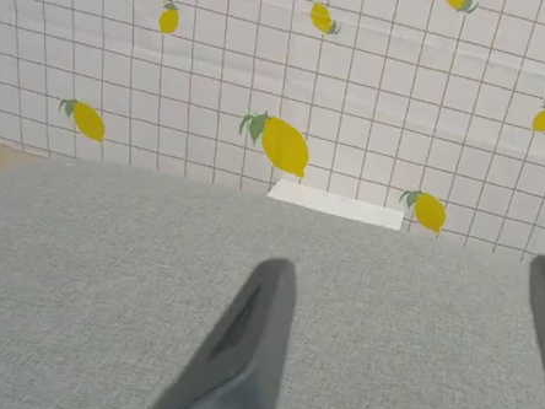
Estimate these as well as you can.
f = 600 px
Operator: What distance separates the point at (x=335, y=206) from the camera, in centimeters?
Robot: 99
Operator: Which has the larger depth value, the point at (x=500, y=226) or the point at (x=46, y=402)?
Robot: point at (x=500, y=226)
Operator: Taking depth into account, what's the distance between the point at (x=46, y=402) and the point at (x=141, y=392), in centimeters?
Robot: 4
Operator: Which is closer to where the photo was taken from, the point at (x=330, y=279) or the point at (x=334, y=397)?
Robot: point at (x=334, y=397)
